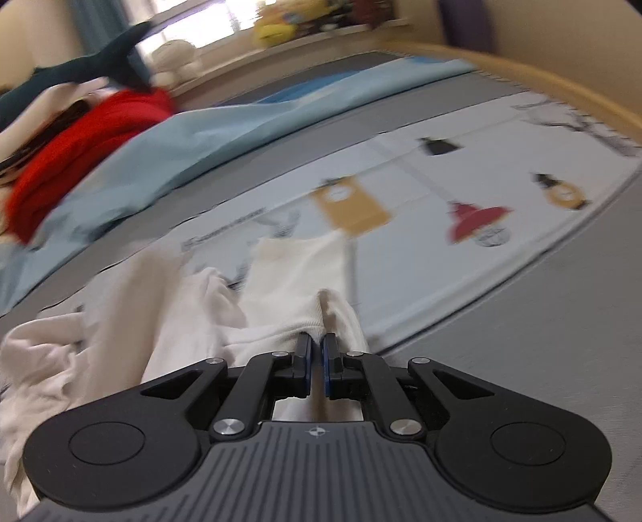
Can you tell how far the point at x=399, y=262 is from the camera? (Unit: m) 0.261 m
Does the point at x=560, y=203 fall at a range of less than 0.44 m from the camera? yes
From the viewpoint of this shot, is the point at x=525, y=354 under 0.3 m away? yes
